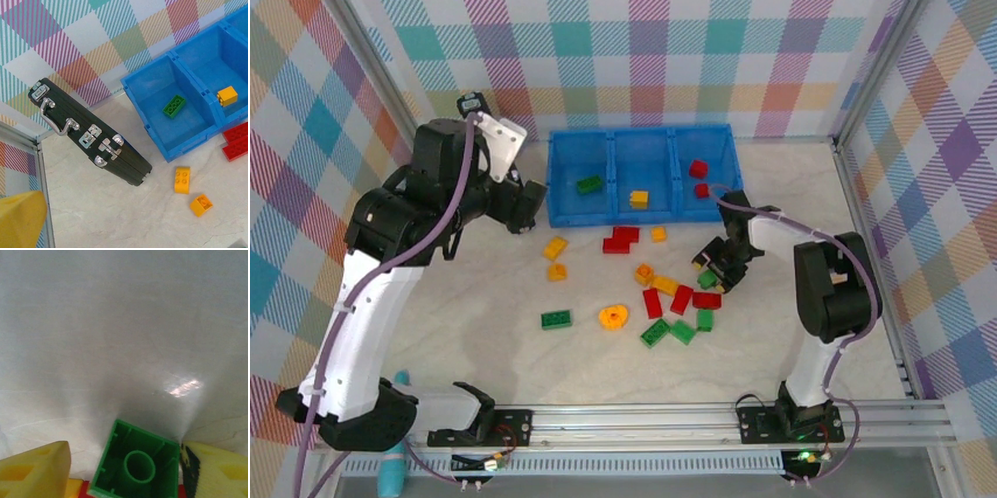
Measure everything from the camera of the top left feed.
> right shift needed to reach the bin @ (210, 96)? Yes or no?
Yes
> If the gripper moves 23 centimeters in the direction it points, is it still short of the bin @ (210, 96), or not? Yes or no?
Yes
